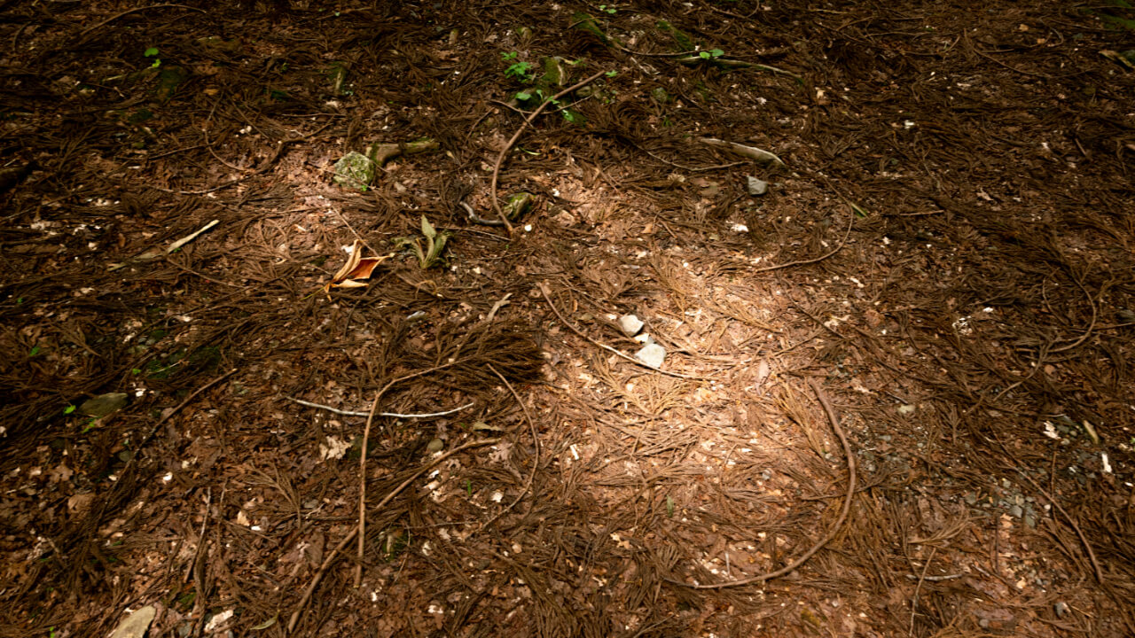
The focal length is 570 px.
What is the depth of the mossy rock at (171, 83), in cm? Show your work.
Edges: (183, 68), (157, 98)
True span: about 19.1 cm
Apparent span = sqrt((183 - 157)^2 + (98 - 68)^2) = 40 px
Depth = focal length * true span / apparent span = 570 * 19.1 / 40 = 272.2 cm
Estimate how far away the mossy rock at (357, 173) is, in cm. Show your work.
Edges: (334, 168), (375, 168)
True span: about 18.6 cm
Apparent span = 375 - 334 = 41 px
Depth = focal length * true span / apparent span = 570 * 18.6 / 41 = 258.6 cm
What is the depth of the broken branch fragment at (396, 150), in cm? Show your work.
Edges: (365, 152), (437, 147)
True span: about 34.0 cm
Apparent span = sqrt((437 - 365)^2 + (152 - 147)^2) = 72 px
Depth = focal length * true span / apparent span = 570 * 34.0 / 72 = 269.2 cm
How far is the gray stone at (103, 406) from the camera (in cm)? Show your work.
Edges: (78, 410), (127, 396)
True span: about 16.9 cm
Apparent span = sqrt((127 - 78)^2 + (410 - 396)^2) = 51 px
Depth = focal length * true span / apparent span = 570 * 16.9 / 51 = 188.9 cm
